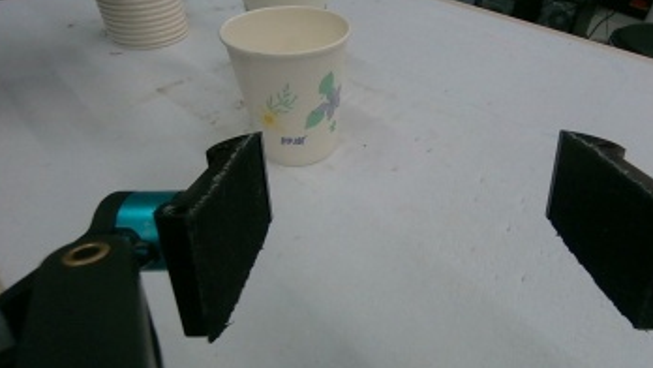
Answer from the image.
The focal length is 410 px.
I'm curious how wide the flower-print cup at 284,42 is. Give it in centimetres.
5.8 cm
